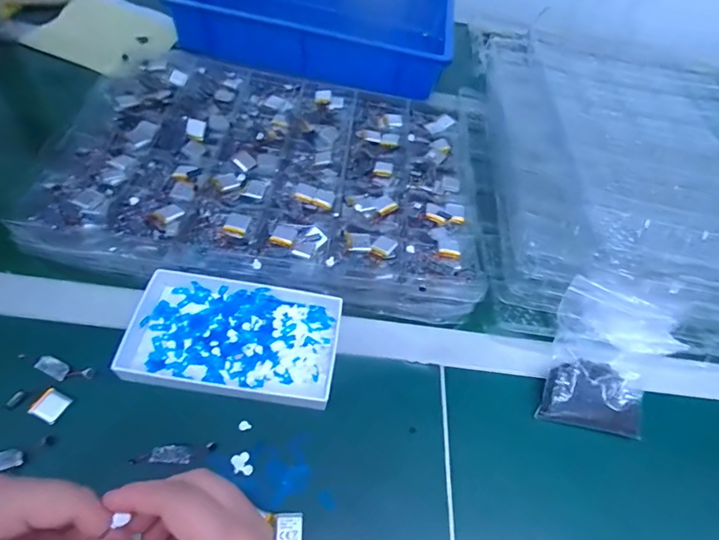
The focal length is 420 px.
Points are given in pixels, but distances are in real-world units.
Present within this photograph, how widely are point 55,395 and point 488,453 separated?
373 millimetres

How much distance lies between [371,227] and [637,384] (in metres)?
0.287

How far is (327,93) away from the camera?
1.840ft

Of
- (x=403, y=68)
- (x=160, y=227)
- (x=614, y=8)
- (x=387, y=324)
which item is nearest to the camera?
(x=160, y=227)

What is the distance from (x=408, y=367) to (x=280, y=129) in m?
0.315

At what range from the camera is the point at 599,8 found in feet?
6.030

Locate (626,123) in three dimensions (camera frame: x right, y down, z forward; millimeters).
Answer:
(337, -185, 533)

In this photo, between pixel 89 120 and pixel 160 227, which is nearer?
pixel 160 227

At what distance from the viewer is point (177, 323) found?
0.392 meters

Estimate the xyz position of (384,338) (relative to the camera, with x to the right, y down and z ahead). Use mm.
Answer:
(25, 68, 423)

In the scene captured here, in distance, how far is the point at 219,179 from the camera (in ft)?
1.463

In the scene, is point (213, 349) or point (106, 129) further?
point (106, 129)

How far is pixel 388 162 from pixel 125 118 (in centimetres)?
30.8

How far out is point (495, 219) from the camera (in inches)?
19.73

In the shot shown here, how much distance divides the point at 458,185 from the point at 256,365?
29.8 centimetres

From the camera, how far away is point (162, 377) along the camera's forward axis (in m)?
0.348

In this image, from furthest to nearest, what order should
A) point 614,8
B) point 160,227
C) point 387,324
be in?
1. point 614,8
2. point 387,324
3. point 160,227

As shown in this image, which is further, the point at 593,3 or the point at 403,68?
the point at 593,3

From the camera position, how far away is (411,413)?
378 millimetres

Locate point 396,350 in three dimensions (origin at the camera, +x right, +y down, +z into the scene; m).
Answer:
(0.036, 0.079, 0.415)

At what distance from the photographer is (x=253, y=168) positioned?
46.8cm

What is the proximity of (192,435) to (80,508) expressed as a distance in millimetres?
125

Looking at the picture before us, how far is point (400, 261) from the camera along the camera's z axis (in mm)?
416
